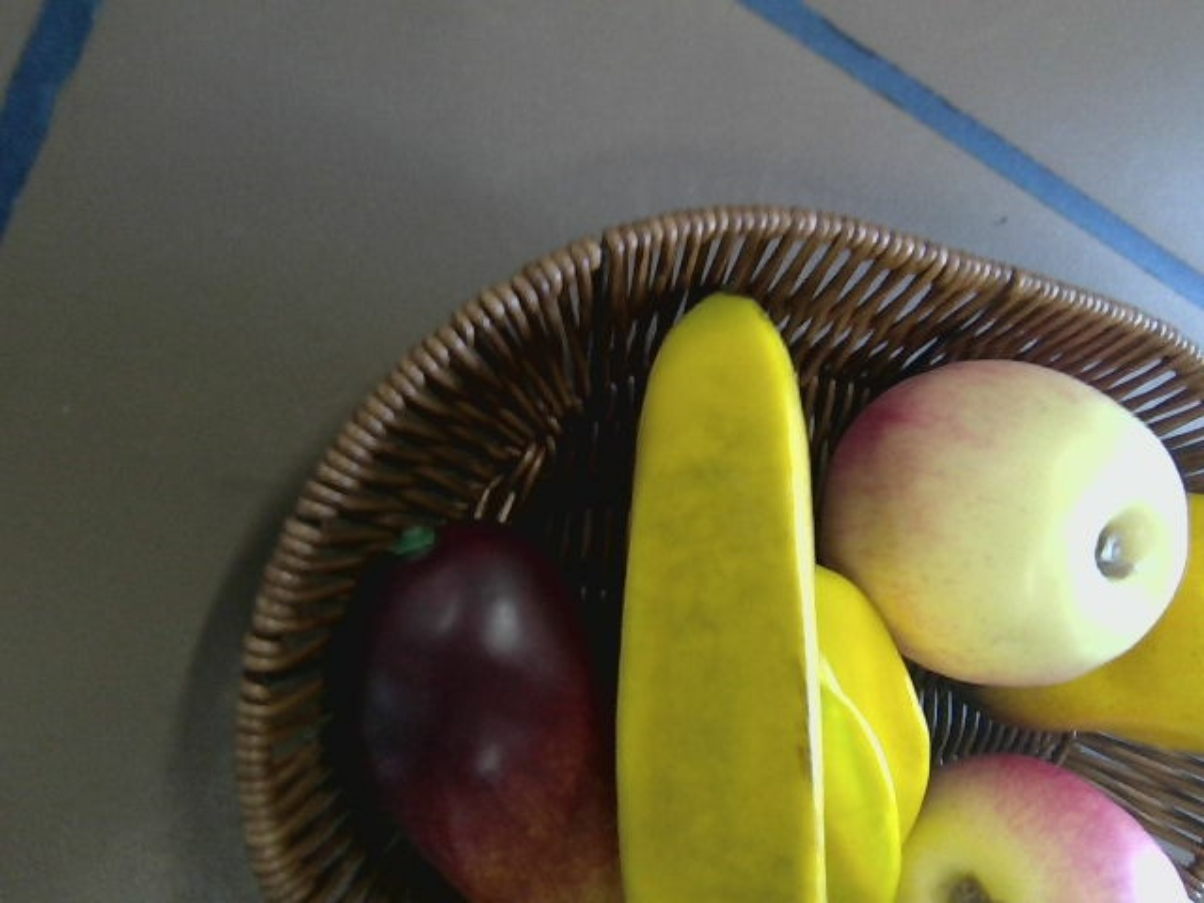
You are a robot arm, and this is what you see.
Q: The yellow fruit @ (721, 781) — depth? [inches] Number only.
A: 6.0
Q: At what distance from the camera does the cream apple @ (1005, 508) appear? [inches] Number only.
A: 7.5
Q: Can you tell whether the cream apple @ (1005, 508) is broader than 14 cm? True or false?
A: False
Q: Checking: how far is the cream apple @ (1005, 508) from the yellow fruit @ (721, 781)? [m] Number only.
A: 0.090
